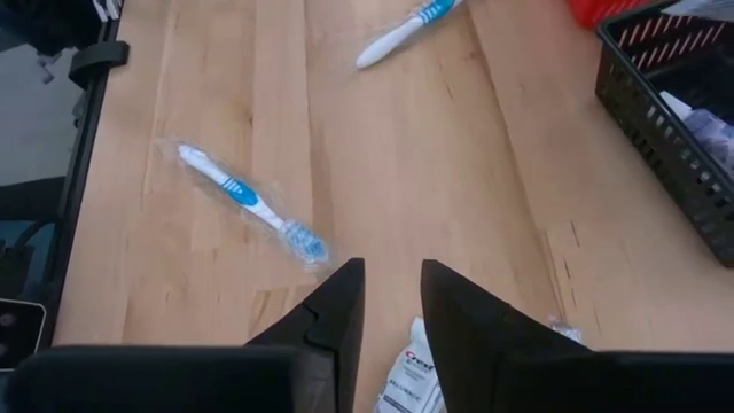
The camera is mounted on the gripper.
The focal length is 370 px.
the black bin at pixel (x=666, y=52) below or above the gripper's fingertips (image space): above
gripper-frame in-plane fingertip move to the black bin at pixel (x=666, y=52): right: 17.9cm / up: 6.6cm
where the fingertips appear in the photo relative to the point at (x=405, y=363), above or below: above
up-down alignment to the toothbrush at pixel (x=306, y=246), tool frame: down: 5.3cm
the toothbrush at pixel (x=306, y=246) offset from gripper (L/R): left: 4.9cm
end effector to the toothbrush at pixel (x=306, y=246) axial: 12.5cm
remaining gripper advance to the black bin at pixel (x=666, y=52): 15.6cm
